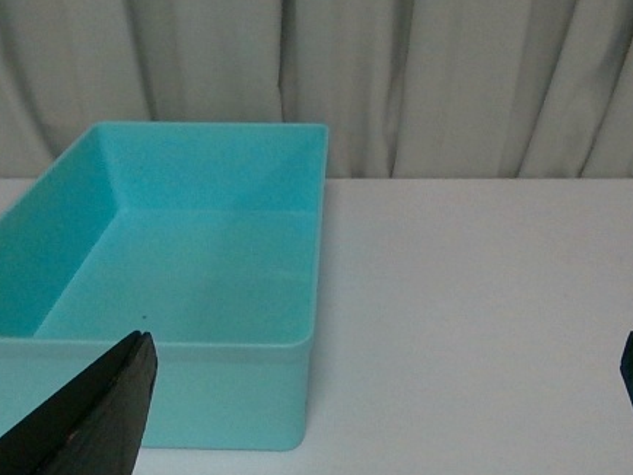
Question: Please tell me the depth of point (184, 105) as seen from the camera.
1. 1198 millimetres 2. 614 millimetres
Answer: 2

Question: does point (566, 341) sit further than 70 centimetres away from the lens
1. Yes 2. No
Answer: 2

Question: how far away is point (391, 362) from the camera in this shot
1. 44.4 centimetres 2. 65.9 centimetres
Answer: 1

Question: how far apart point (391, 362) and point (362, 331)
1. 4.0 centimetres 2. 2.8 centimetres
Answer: 1

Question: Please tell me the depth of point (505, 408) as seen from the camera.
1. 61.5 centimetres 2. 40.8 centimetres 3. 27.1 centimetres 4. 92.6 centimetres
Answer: 2

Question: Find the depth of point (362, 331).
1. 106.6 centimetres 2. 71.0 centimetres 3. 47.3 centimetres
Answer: 3

